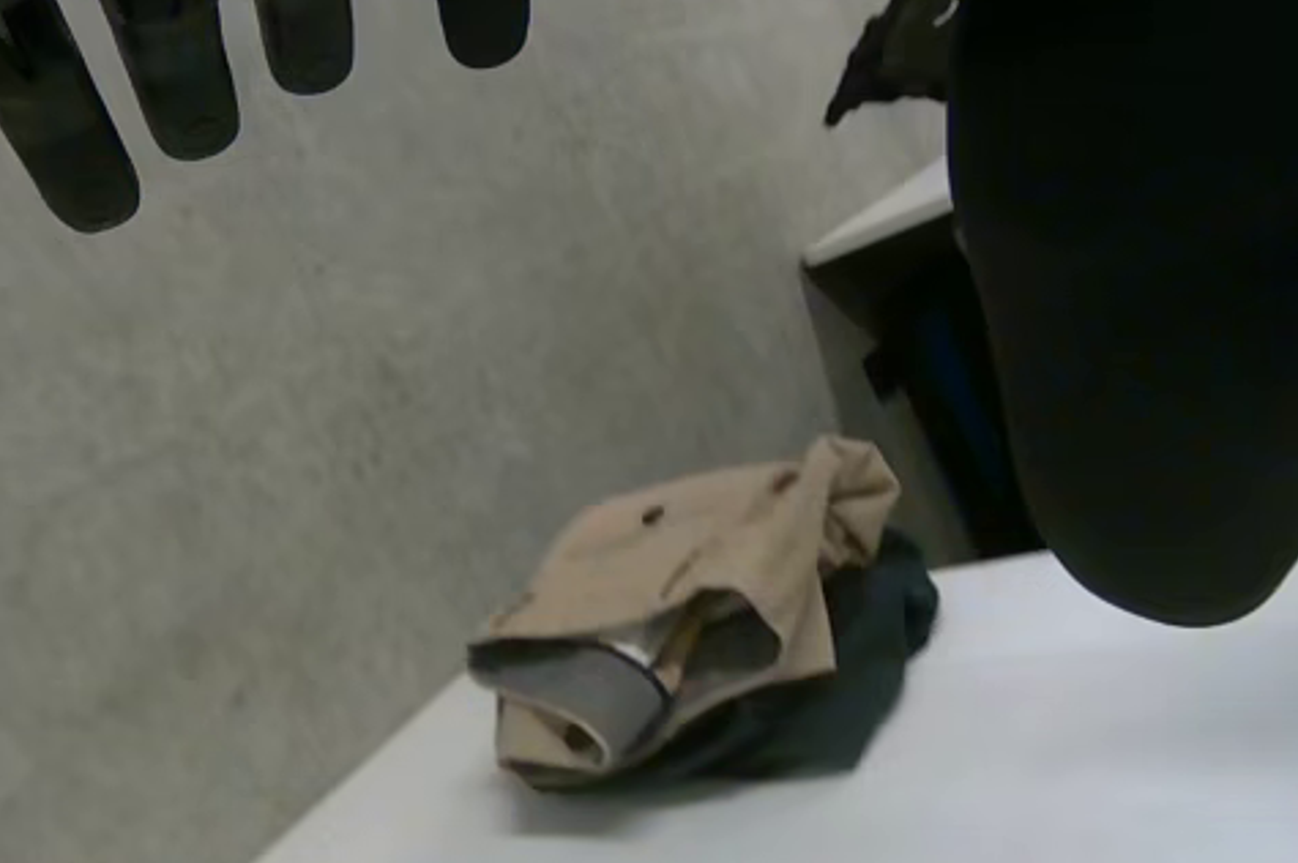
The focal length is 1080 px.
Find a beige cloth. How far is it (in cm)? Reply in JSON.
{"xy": [679, 563], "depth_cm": 57.2}
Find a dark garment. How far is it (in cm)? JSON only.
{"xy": [804, 727], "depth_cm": 55.0}
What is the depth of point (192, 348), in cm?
85.0
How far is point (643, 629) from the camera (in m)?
0.571
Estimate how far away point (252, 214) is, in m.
0.924
